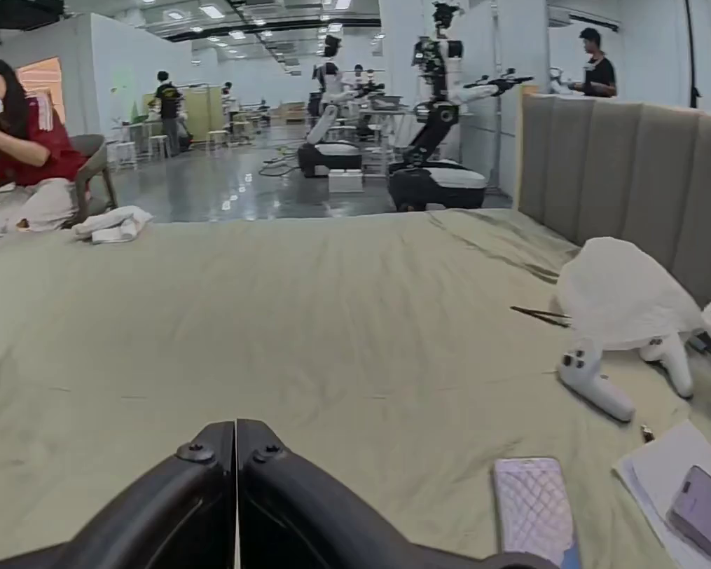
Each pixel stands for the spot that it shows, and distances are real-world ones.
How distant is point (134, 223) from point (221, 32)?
22.961ft

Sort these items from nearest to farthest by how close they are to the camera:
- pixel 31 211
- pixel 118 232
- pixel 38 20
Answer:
pixel 118 232 → pixel 31 211 → pixel 38 20

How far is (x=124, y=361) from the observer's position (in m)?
0.473

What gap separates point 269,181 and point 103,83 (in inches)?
159.83

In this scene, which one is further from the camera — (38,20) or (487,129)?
(38,20)

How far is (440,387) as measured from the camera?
18.96 inches

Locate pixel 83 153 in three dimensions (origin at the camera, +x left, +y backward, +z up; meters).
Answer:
(1.164, -1.379, 0.572)

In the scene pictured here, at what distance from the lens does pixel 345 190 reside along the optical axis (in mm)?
3616

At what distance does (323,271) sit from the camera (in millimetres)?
780

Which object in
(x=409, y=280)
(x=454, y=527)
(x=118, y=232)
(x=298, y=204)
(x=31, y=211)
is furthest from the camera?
(x=298, y=204)

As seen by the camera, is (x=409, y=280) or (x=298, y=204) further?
(x=298, y=204)

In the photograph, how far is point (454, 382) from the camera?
48.9 cm

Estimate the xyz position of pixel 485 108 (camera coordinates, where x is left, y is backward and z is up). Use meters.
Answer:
(-1.333, -3.532, 1.624)

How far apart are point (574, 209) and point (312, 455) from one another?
0.862 m

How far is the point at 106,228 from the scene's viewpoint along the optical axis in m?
0.945

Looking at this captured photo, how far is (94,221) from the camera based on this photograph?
37.54 inches

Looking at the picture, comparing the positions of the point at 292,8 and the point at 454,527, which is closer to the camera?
the point at 454,527

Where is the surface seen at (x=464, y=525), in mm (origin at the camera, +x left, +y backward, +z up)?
(-107, -310, -208)

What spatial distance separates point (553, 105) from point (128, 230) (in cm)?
119.4

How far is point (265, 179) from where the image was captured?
14.132ft

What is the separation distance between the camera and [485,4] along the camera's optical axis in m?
3.005

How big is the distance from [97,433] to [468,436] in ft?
1.315

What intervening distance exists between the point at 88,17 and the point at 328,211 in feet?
19.782
